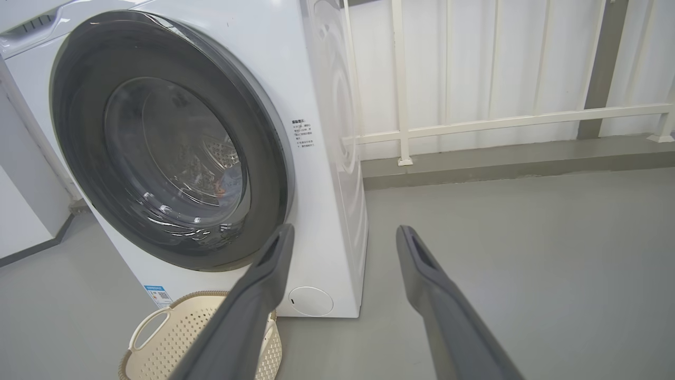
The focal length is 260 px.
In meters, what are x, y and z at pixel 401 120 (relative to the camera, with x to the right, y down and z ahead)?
(0.268, -0.278, 1.076)

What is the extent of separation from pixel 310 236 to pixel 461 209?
27.41 inches

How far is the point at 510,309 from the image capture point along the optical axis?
22.49 inches

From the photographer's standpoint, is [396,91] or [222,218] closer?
[222,218]

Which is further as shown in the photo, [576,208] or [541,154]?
[541,154]

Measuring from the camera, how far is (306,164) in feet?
1.465

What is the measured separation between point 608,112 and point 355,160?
1.125 meters

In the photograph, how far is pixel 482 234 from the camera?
2.718 feet

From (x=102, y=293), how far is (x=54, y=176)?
3.564ft

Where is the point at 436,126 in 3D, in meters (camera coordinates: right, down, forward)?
(0.437, -0.266, 1.134)

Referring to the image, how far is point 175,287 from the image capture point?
0.659 meters

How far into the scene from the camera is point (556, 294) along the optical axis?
0.582m

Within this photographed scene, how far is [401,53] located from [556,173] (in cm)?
83.2

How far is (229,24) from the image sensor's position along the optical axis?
0.369 m

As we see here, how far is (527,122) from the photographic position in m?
1.093

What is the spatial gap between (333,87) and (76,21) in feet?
1.439

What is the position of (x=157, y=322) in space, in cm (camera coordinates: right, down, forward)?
(-53.3, 40.3, 75.3)

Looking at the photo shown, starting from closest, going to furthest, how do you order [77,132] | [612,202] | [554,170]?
[77,132]
[612,202]
[554,170]

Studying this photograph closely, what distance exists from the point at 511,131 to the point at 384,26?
0.734 metres

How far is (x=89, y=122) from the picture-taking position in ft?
1.545

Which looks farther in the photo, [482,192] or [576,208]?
[482,192]

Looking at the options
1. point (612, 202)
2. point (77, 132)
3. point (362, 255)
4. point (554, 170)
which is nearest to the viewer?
point (77, 132)

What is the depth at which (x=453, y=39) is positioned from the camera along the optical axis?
1.017m
